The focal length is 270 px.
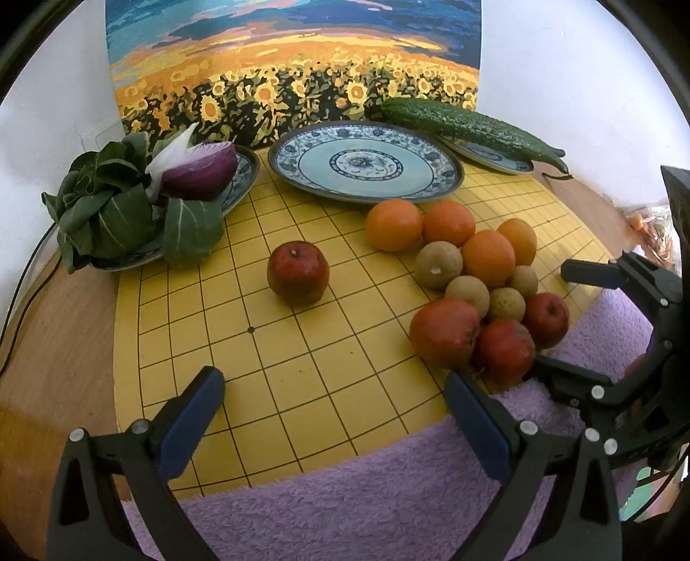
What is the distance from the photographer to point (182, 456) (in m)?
0.06

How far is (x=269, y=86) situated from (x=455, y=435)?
1.106ft

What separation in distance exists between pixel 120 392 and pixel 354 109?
36.1cm

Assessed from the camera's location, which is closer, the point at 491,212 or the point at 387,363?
the point at 387,363

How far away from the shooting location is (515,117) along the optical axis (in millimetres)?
301

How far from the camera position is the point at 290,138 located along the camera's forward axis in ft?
0.77

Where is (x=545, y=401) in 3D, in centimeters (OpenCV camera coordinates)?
(10.8, 5.5, 9.3)

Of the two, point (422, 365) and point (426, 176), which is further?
point (426, 176)

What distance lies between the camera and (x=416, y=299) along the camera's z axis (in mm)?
141

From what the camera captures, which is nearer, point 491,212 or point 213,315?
point 213,315

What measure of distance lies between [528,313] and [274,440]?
0.460ft

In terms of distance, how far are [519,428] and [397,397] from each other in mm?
59

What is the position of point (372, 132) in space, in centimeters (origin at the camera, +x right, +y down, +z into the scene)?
(4.5, -18.5, 26.1)

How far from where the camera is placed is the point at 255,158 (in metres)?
0.20

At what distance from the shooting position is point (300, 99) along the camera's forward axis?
0.794 ft

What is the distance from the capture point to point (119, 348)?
119mm

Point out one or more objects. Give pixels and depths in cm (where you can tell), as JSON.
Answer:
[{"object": "sunflower painting", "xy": [293, 65]}, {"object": "cut purple onion", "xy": [198, 168], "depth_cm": 13.9}, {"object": "purple towel", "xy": [345, 496], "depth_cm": 8.0}, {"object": "cucumber", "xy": [470, 127], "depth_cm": 23.2}, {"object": "yellow grid board", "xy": [301, 367], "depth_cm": 11.9}, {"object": "empty blue-patterned plate", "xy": [367, 162], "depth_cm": 22.4}]

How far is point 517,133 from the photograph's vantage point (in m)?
0.23
